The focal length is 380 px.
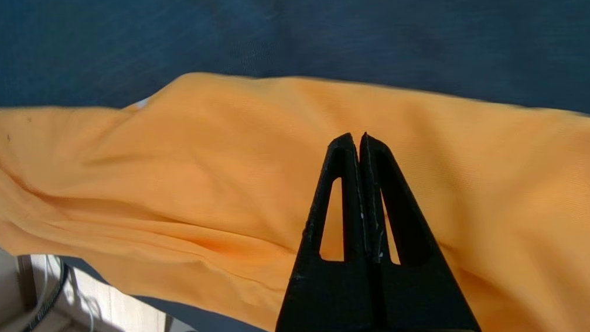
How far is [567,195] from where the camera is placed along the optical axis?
13.2 centimetres

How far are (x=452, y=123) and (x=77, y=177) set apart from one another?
20.6 cm

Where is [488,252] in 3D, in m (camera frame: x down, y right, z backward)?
(0.033, 0.075, -0.140)

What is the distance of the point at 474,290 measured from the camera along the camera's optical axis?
0.148m

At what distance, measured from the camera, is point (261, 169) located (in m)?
0.179

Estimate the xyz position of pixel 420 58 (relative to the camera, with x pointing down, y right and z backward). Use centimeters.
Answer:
(-4.9, 5.7, -16.5)

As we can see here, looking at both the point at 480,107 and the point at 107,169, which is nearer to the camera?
the point at 480,107

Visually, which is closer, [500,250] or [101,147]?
[500,250]

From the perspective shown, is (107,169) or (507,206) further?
(107,169)

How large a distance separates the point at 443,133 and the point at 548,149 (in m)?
0.038

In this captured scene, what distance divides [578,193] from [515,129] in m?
0.032

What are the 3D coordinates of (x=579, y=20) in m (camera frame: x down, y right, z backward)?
(-0.058, 0.112, -0.138)

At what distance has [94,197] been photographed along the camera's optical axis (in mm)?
221

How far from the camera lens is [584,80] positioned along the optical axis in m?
0.143

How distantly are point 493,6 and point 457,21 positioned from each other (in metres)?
0.015

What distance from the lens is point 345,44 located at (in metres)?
0.180

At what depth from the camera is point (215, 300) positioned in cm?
19.3

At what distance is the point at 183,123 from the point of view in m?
0.192

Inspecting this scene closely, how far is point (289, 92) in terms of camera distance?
16.9cm

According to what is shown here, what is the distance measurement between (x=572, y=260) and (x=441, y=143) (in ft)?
0.211

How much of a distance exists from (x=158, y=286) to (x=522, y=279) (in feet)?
0.584
